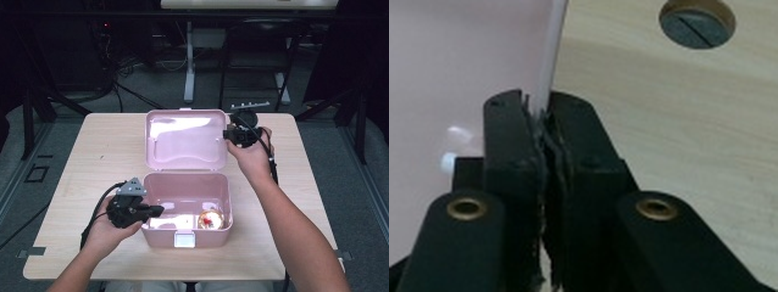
Question: How far are the surface at (x=581, y=146) and the surface at (x=590, y=214) from each other in cm? Reply in plain English.
Answer: The surface at (x=590, y=214) lies at a distance from the surface at (x=581, y=146) of about 1.2 centimetres.

Question: What depth does the camera see the surface at (x=624, y=238) at in cm? Reply in plain English.
Answer: The estimated depth of the surface at (x=624, y=238) from the camera is 7.3 centimetres.

Question: How far does the surface at (x=614, y=32) lie from the point of view of this shot in cm? Reply in plain English.
Answer: The surface at (x=614, y=32) lies at roughly 34.2 centimetres from the camera.

